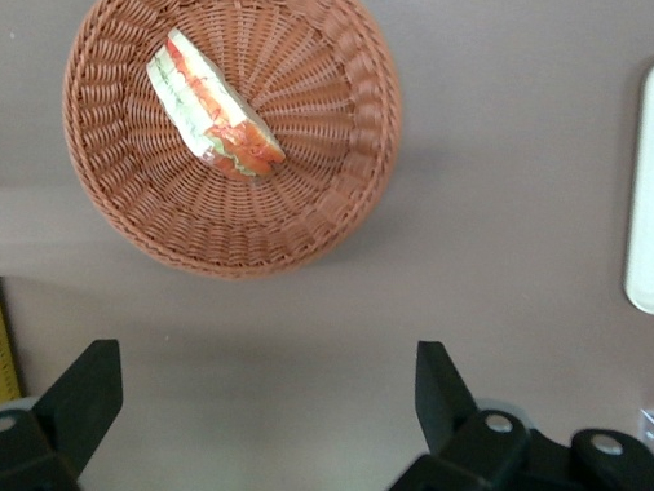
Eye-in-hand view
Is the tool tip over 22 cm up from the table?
Yes

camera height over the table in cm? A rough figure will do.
49 cm

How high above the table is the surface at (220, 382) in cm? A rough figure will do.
0 cm

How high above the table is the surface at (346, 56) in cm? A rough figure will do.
2 cm

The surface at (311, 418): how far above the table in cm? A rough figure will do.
0 cm

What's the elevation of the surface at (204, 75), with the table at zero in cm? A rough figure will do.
8 cm

